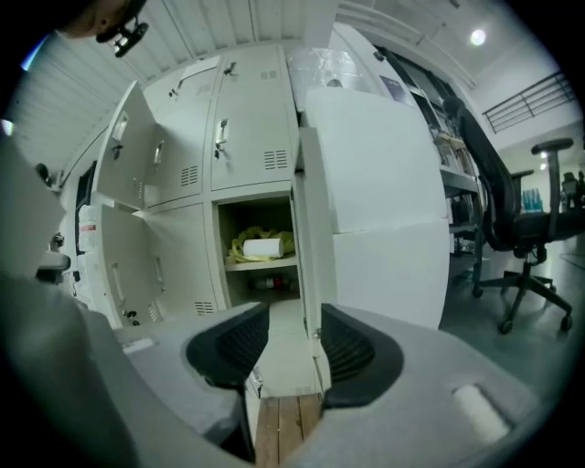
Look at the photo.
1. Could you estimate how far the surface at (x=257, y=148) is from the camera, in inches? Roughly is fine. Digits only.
15
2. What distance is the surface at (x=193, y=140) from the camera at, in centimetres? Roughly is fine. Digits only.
38
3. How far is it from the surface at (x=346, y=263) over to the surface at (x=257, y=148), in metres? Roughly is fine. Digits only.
0.44
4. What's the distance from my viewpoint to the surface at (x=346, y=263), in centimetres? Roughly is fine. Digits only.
34
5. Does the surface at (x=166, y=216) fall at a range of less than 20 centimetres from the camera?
No
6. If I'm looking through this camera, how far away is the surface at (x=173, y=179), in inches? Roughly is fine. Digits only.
15
